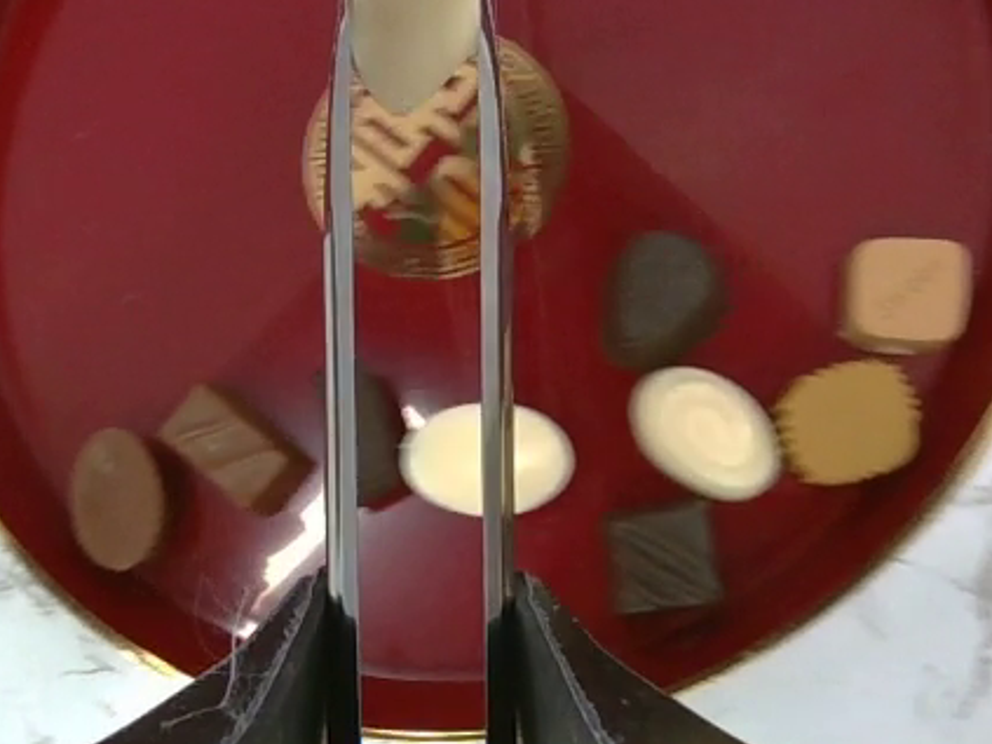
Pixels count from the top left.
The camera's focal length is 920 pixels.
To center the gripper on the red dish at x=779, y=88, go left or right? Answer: The answer is right.
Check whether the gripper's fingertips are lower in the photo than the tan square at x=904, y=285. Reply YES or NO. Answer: YES.
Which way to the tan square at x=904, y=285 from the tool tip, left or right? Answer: The tan square at x=904, y=285? right.
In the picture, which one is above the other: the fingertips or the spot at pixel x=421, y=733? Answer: The fingertips appear above the spot at pixel x=421, y=733 in the picture.
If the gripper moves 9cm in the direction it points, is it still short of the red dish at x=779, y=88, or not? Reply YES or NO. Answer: YES
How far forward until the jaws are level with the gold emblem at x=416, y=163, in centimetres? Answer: Something like 14.4cm.
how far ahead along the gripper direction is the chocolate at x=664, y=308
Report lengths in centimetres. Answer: About 9.0cm, forward only.
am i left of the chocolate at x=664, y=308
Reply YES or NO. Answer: YES
